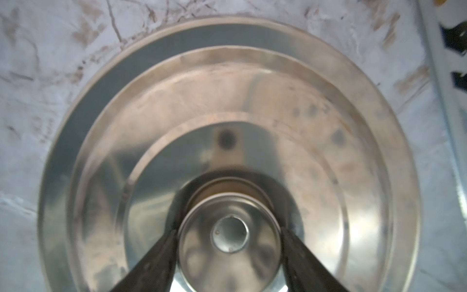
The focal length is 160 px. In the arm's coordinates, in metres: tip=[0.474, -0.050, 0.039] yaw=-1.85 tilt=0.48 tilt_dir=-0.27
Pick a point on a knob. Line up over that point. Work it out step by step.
Knob: pixel (229, 235)
Where the gripper would land: (231, 238)
Error right in the image ≈ -0.001 m
Error up in the image ≈ 0.006 m
Image right, in the arm's axes = (cos(yaw), sin(yaw)) = (cos(-1.85), sin(-1.85)) = (-0.276, -0.961)
Image up, in the arm's axes = (-sin(yaw), cos(yaw)) = (0.961, -0.276)
Move = error right × image right + error up × image up = -0.001 × (-0.276, -0.961) + 0.006 × (0.961, -0.276) = (0.006, -0.001) m
Target = tip + move = (0.474, -0.050) + (0.006, -0.001) = (0.480, -0.051) m
Distance to move = √(0.006² + (-0.001)²) = 0.006 m
Lined up before the move (within 0.02 m)? 0.006 < 0.02, so yes
